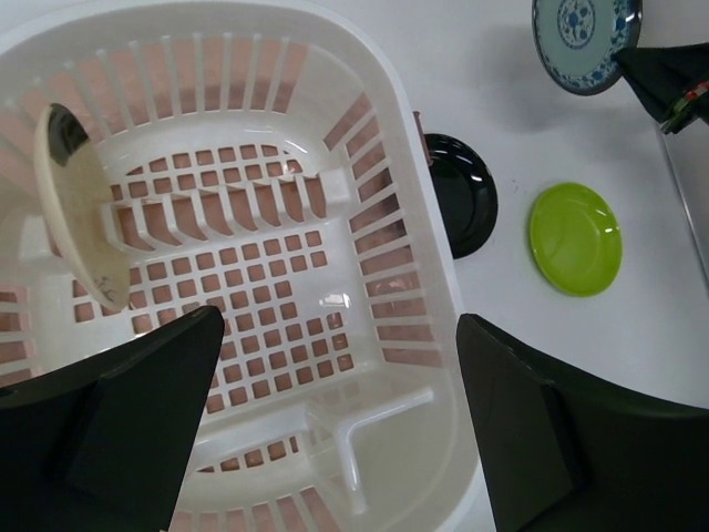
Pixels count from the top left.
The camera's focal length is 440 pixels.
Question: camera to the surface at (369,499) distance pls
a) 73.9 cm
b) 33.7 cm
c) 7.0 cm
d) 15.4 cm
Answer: b)

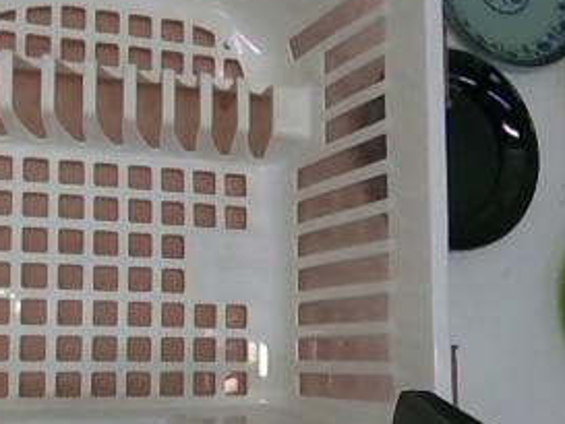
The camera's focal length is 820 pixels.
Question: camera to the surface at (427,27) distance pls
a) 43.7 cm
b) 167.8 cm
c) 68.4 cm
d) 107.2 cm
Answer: a)

